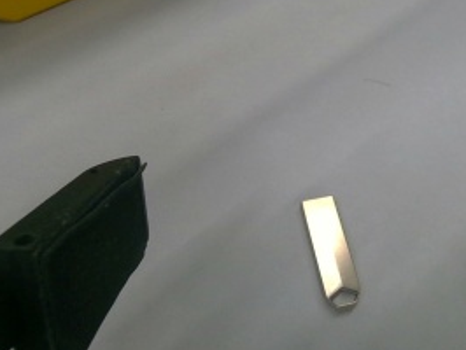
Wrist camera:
Physically, the small metal strip is about 38 mm in length.
The small metal strip is roughly 13 mm across.
